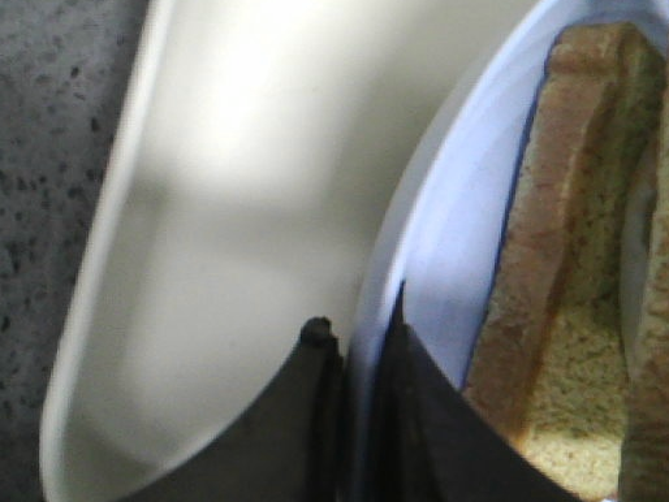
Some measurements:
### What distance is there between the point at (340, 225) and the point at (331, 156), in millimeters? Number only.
18

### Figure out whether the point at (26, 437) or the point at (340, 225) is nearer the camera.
point at (26, 437)

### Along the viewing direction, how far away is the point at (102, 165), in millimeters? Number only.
129

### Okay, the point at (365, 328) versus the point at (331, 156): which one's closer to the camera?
point at (365, 328)

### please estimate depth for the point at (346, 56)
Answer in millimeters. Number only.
160

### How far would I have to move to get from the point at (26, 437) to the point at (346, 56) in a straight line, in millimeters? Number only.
110

